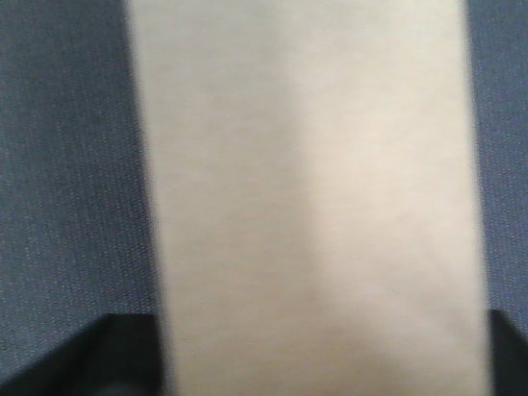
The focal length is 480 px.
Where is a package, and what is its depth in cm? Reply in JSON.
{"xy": [308, 238], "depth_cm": 7.5}
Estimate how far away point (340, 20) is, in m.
0.075
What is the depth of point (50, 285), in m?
0.229
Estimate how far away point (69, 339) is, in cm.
9.0
